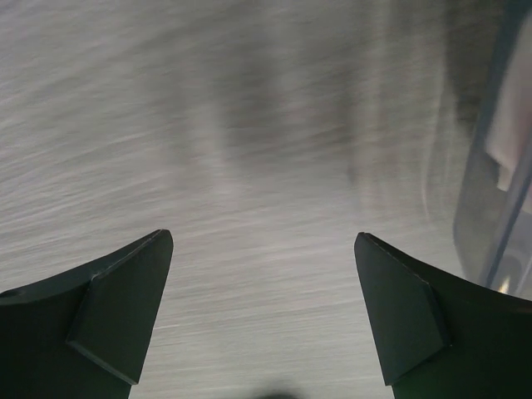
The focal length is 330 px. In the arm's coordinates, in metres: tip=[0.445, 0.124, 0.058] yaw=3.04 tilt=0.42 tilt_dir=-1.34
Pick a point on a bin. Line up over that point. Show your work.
Bin: at (499, 166)
Spot straight below the gripper: (272, 199)
Offset right in the picture ≈ 0.113 m
Offset up in the picture ≈ 0.028 m
Picture right, in the arm's axes = (cos(yaw), sin(yaw)) = (cos(3.04), sin(3.04)) = (-0.995, 0.101)
Picture up, in the arm's axes = (-sin(yaw), cos(yaw)) = (-0.101, -0.995)
Move = offset right * picture right + offset up * picture up = 0.113 * (-0.995, 0.101) + 0.028 * (-0.101, -0.995) = (-0.115, -0.016) m
Goal = tip + move = (0.445, 0.124) + (-0.115, -0.016) = (0.330, 0.108) m
Length of the move = sqrt((-0.115)^2 + (-0.016)^2) = 0.116 m
Already lined up (within 0.02 m)? 0.116 >= 0.02, so no
